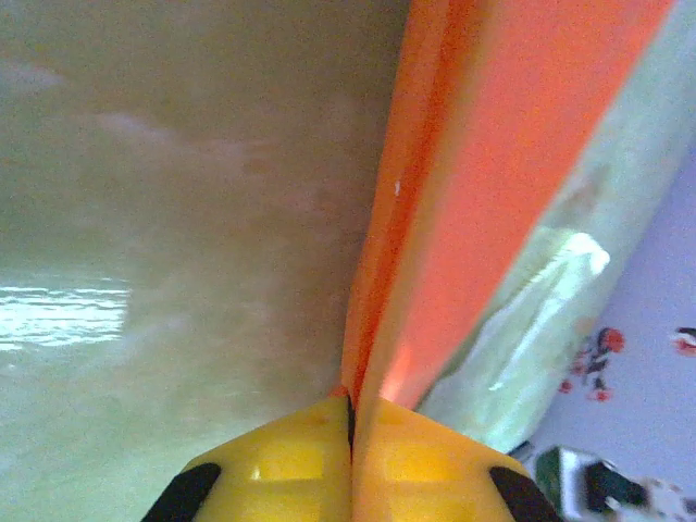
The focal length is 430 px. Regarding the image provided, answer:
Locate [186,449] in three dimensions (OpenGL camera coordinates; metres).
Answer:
(-0.055, -0.064, -0.144)

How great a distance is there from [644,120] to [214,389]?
14.21 inches

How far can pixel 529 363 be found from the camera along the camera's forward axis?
400 millimetres

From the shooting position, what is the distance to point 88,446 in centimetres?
11.8

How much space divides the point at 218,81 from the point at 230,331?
0.242 ft

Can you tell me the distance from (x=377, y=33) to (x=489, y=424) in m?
0.37

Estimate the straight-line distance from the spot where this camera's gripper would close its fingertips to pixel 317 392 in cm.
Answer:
9.2

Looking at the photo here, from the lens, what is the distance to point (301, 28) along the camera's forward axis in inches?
4.24

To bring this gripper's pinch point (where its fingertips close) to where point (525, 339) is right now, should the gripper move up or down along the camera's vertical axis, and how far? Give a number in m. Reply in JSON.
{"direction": "down", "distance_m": 0.037}

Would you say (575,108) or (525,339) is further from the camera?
(525,339)

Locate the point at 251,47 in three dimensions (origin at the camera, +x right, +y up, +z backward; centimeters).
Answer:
(-2.3, 5.1, -10.1)

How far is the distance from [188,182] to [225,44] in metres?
0.03

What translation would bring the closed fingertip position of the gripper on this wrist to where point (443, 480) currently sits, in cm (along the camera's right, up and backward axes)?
(1.3, -0.3, 3.2)

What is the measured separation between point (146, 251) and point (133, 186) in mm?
17

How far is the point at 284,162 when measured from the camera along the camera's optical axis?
122 mm

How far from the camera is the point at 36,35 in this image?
75 millimetres

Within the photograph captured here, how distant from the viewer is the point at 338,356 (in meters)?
0.18

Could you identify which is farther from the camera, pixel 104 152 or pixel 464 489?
pixel 104 152

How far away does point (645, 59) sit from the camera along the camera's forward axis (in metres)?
0.27

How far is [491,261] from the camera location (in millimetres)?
232

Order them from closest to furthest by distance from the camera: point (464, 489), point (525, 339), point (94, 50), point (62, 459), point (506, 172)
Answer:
point (464, 489) → point (94, 50) → point (62, 459) → point (506, 172) → point (525, 339)

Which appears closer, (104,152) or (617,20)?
(104,152)

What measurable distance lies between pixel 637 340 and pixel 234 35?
0.62 metres

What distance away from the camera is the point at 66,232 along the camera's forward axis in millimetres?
92

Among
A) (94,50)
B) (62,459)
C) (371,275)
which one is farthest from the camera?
(371,275)

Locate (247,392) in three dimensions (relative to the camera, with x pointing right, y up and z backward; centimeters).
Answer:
(-3.6, -4.7, -15.2)

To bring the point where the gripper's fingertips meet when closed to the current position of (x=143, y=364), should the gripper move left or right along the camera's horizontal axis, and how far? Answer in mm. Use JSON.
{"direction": "left", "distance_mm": 58}
